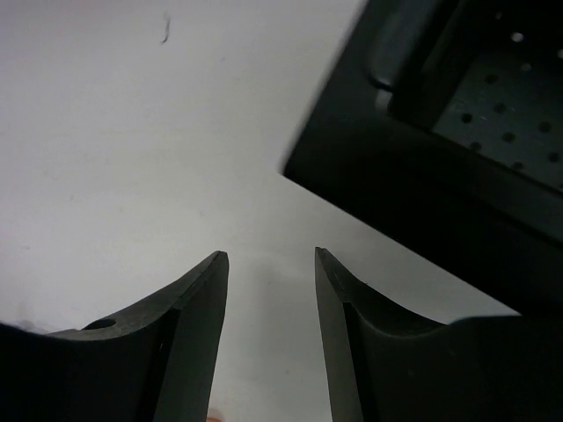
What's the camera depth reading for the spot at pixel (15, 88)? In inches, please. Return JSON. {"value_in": 11.1}
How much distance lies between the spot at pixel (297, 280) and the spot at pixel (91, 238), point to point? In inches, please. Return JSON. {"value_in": 6.3}
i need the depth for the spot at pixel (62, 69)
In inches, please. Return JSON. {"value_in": 10.3}
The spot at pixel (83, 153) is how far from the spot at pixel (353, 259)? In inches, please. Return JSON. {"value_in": 8.2}
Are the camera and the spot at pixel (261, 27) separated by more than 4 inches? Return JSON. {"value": true}
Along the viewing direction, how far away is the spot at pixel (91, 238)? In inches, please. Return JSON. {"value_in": 10.0}
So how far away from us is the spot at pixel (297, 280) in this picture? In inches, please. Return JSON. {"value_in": 7.7}
